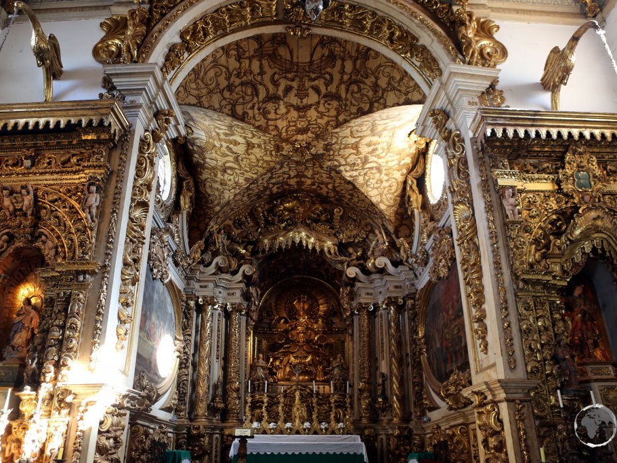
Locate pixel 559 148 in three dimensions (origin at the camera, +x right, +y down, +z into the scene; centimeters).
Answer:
(356, -118, 739)

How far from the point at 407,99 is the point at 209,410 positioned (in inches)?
294

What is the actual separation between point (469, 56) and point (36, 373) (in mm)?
7512

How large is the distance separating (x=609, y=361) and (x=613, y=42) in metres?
5.23

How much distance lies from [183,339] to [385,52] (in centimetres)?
683

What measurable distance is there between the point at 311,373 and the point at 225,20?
862 centimetres

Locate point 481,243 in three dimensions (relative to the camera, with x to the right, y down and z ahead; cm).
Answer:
(225, 15, 676)

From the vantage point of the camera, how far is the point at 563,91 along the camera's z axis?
8.17 metres

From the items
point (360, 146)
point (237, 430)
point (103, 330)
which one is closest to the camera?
point (103, 330)

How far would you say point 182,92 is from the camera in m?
9.35

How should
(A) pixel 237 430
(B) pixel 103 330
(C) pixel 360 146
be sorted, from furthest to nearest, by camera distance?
(C) pixel 360 146 > (A) pixel 237 430 > (B) pixel 103 330

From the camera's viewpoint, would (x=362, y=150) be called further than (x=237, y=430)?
Yes

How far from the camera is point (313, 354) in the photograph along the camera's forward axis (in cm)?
1353

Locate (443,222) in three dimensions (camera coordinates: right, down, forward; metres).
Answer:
(2.41, -0.16, 9.31)

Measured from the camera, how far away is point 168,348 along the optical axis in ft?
32.0

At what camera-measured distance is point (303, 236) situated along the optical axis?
42.0ft

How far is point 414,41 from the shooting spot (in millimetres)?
8690

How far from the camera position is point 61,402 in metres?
5.79

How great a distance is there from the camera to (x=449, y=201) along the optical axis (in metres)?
7.73

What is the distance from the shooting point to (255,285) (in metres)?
13.2

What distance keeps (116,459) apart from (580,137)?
7324 mm

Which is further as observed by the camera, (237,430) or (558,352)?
(237,430)

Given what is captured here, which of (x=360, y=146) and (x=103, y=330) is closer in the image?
(x=103, y=330)
